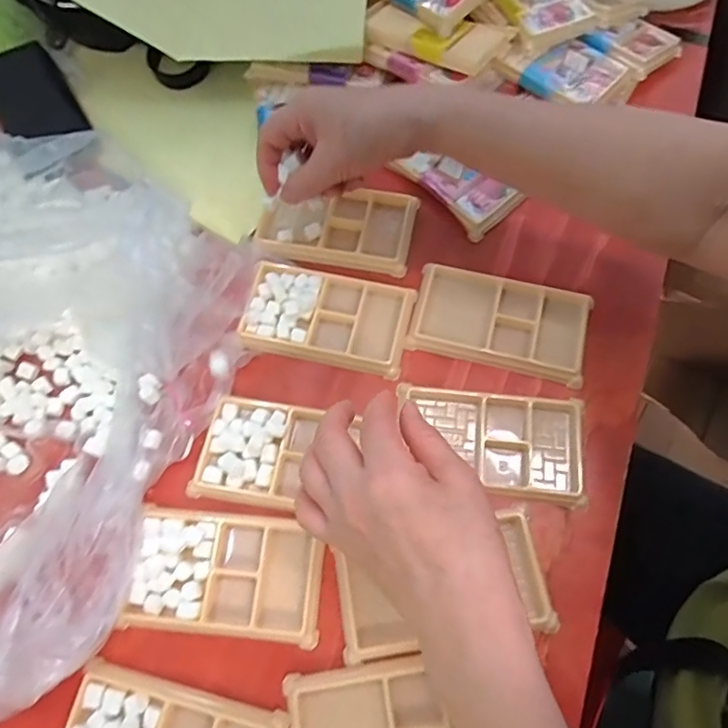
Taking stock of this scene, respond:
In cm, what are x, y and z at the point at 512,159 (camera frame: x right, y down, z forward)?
(9.9, -13.6, 35.1)

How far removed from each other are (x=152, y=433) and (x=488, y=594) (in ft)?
0.84

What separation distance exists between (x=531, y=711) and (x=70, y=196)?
0.52m

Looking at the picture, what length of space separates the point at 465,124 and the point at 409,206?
4.88 inches

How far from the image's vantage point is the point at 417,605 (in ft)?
0.83

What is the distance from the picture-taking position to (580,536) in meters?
0.36

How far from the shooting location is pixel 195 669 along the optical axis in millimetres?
350

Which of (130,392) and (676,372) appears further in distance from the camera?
(676,372)

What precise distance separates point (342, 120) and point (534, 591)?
1.119 feet

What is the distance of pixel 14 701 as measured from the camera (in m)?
0.29

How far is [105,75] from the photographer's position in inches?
21.53

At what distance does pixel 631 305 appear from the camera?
430 mm

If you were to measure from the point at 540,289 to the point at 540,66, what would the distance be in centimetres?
22.3

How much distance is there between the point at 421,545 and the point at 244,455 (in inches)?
7.14

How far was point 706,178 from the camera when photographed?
1.015ft

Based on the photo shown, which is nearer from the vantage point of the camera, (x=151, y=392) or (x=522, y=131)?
(x=522, y=131)

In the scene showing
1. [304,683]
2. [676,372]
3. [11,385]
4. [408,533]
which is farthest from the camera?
[676,372]

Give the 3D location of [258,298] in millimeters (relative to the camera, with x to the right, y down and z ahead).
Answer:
(-86, -54, 431)

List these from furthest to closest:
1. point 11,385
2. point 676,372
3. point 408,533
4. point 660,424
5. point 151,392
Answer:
1. point 676,372
2. point 660,424
3. point 11,385
4. point 151,392
5. point 408,533

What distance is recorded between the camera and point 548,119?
0.33 m

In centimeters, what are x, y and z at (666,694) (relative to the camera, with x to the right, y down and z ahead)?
(23.0, 25.1, 40.0)

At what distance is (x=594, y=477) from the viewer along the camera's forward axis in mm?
378

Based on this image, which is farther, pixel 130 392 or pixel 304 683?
pixel 130 392
